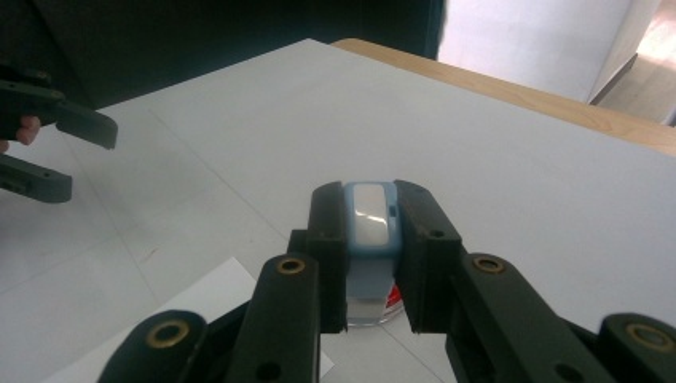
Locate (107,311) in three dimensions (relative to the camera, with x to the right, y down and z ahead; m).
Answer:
(-0.147, 0.077, 0.219)

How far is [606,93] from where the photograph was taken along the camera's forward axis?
1.571 m

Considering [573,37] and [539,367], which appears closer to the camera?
[539,367]

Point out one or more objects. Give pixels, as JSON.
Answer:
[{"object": "red dish", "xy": [393, 300]}]

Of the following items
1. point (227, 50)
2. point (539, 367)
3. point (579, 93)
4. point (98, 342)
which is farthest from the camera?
point (579, 93)

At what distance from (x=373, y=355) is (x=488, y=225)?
0.129m

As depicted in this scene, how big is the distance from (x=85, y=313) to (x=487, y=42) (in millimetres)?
1668

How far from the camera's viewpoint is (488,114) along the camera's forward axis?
14.68 inches

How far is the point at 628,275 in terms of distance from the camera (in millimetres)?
215

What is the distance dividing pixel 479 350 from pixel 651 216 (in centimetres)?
27.5

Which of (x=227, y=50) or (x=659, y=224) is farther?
(x=227, y=50)

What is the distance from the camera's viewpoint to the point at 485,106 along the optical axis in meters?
0.387

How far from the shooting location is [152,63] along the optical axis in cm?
100.3

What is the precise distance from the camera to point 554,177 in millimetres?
288

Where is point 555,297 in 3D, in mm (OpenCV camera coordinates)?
(131, 64, 207)

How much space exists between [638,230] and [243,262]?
27.8 centimetres

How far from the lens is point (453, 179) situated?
296 millimetres

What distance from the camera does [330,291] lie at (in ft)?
0.249
